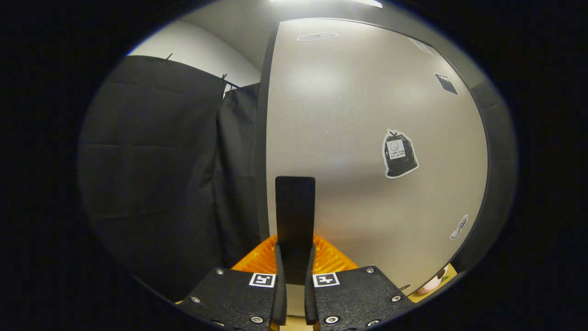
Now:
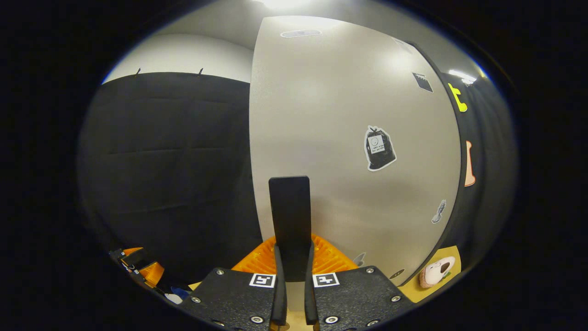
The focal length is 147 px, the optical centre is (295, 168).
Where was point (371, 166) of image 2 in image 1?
[389, 173]
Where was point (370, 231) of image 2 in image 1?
[381, 244]
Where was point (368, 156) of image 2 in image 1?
[386, 161]
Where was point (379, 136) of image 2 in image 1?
[400, 140]
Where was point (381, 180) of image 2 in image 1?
[399, 188]
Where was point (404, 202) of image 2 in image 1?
[416, 209]
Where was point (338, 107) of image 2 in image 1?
[355, 103]
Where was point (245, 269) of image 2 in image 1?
on the gripper
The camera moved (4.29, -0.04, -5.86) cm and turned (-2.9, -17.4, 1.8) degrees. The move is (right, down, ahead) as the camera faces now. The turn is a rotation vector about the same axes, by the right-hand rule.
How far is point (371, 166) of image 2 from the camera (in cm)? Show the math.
Match in image 1: (389, 173)
Lens distortion: too large to triangulate
Estimated depth ≈ 15.2 cm
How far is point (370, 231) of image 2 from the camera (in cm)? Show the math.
Match in image 1: (381, 244)
Lens distortion: too large to triangulate
Estimated depth ≈ 15.8 cm
